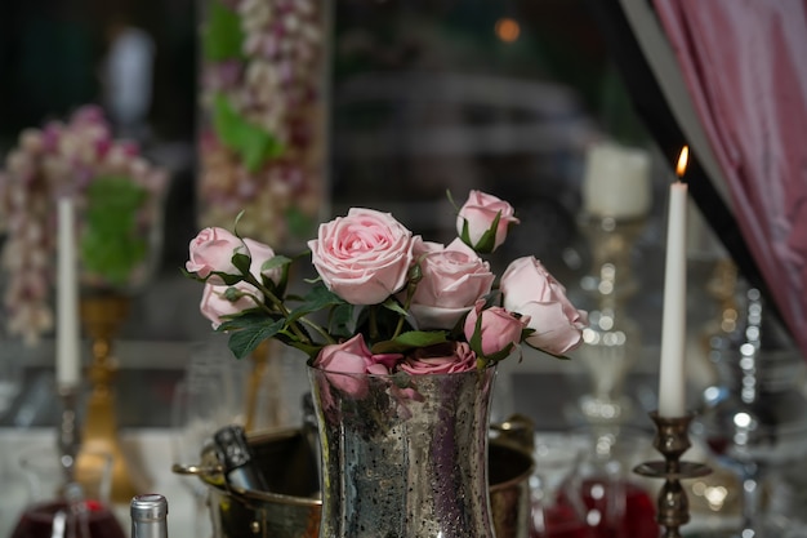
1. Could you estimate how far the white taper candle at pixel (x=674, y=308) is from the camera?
The depth is 175.2 centimeters.
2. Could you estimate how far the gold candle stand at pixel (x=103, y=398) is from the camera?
The depth is 245.4 centimeters.
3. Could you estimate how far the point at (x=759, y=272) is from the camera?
The depth is 198.5 centimeters.
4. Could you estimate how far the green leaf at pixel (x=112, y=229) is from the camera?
The depth is 242.9 centimeters.
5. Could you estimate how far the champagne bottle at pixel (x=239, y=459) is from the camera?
The depth is 172.7 centimeters.
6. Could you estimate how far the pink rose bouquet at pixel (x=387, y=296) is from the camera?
The depth is 156.6 centimeters.
